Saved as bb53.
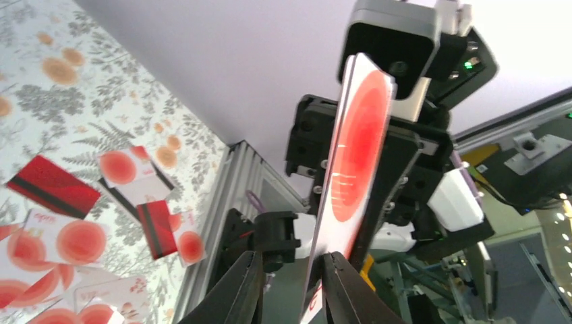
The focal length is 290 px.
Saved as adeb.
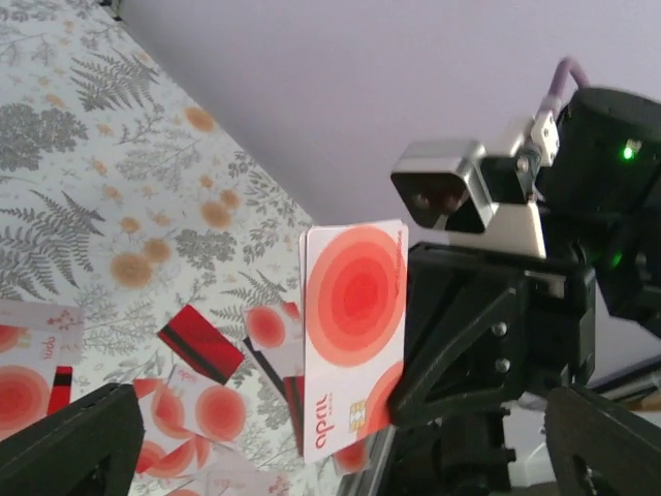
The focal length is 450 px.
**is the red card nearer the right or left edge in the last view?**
left

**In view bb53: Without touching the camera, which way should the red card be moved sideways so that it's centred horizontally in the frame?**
right

